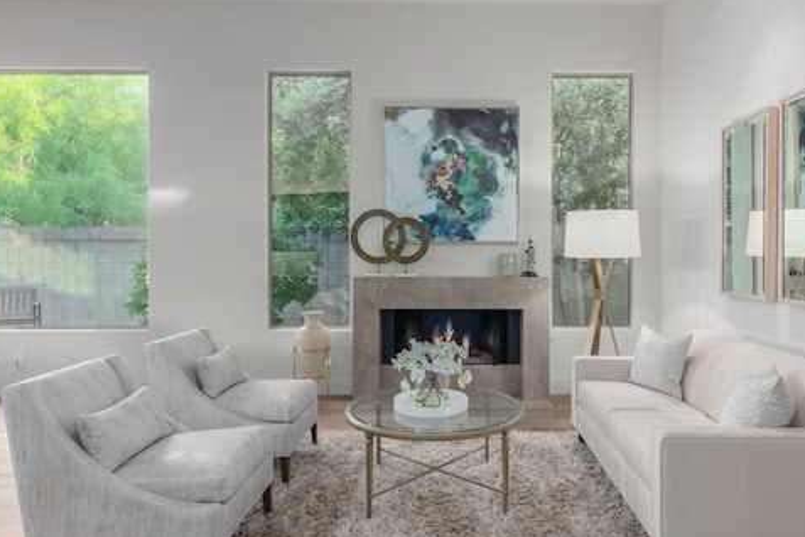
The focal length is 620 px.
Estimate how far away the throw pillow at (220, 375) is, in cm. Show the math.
Endpoints: (197, 382), (240, 363)
True span: about 26.1 cm
Apparent span = sqrt((240 - 197)^2 + (382 - 363)^2) = 47 px
Distance = focal length * true span / apparent span = 620 * 26.1 / 47 = 344.3 cm
